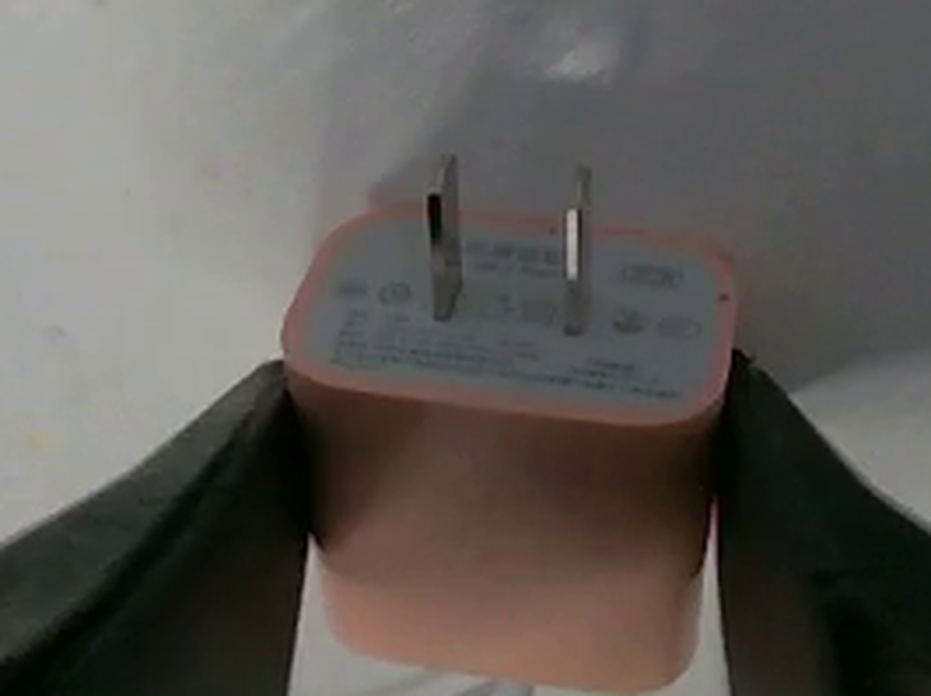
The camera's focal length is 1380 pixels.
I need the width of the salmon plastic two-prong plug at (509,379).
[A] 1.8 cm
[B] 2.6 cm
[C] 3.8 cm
[C] 3.8 cm
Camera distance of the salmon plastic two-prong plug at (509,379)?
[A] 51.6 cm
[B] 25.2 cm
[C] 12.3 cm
[C] 12.3 cm
